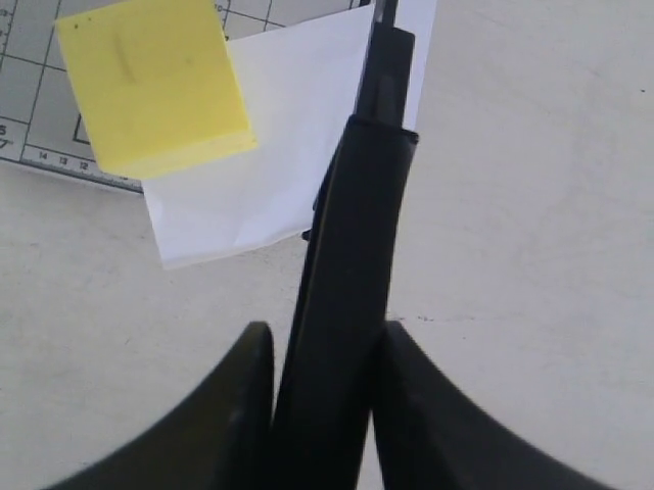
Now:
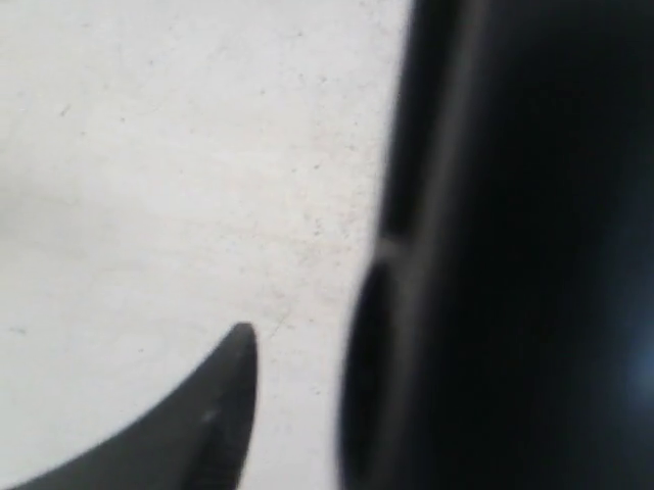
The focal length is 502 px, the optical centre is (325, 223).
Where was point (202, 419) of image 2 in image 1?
on the gripper
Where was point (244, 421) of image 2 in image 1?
on the gripper
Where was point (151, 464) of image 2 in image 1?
on the gripper
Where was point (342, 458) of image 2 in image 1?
out of view
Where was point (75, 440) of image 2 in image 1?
out of view
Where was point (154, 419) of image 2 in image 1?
on the gripper
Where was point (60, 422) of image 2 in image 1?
out of view
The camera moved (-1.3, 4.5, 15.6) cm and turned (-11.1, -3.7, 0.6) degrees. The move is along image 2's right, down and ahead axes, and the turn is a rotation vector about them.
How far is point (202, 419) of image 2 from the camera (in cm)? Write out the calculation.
Same point in image 1: it moves with the camera, so can't triangulate
Depth by eye ≈ 7.6 cm
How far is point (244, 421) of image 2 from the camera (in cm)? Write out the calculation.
Same point in image 1: it moves with the camera, so can't triangulate
Depth by eye ≈ 9.8 cm
